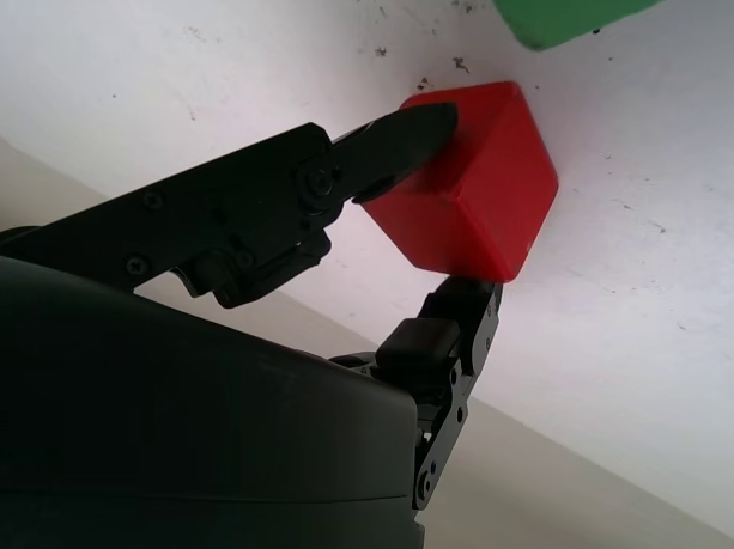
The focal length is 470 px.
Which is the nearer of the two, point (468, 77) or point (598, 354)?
point (468, 77)

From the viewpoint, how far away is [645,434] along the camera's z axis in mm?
410

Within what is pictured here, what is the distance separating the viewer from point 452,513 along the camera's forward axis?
33.12 inches

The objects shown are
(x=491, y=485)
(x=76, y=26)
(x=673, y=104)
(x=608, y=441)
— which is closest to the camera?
(x=673, y=104)

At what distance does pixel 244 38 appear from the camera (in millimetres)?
204

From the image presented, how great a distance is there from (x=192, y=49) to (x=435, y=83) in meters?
0.131

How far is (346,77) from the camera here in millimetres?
192

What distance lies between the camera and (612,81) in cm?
13.1

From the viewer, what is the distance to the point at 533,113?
15.7 cm

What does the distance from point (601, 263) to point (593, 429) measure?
13.71 inches

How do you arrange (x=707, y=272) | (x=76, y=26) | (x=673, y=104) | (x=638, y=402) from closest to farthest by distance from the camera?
1. (x=673, y=104)
2. (x=707, y=272)
3. (x=76, y=26)
4. (x=638, y=402)

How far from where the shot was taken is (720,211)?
0.150 meters

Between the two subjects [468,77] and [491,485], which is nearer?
[468,77]

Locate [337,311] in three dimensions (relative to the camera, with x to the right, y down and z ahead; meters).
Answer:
(-0.037, 0.046, 0.588)

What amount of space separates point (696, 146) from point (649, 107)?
0.063ft

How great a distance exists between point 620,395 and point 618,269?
0.194 m

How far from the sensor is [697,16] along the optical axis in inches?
4.22

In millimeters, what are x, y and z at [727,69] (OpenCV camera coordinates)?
(90, -51, 114)

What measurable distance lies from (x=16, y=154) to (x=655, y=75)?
0.801 m

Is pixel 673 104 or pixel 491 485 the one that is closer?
pixel 673 104

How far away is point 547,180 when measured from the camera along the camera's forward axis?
0.537ft

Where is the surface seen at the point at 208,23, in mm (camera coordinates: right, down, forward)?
(-69, -110, 207)
